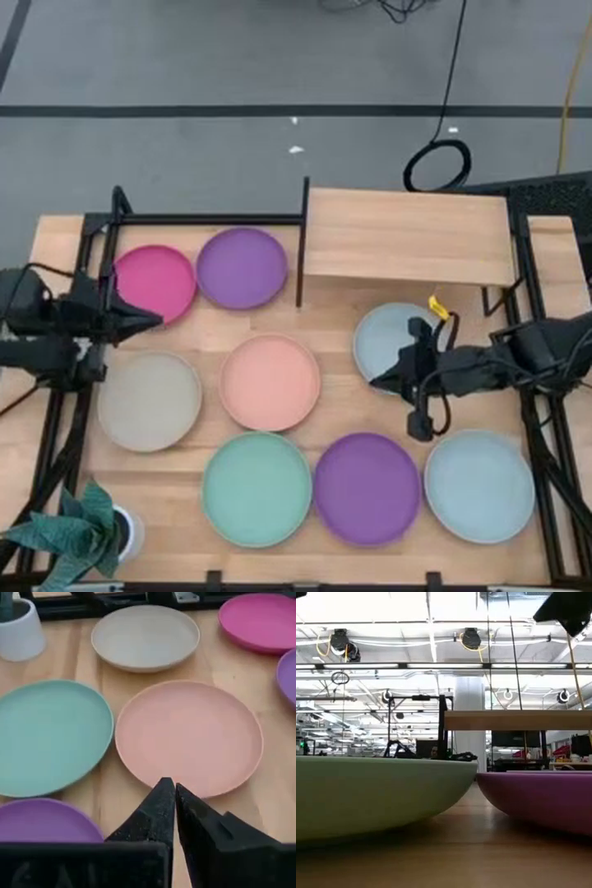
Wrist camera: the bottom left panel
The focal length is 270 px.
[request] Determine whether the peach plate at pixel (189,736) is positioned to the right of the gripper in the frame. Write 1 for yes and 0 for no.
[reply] 1
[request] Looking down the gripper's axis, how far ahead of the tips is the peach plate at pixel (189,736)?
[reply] 0.262 metres
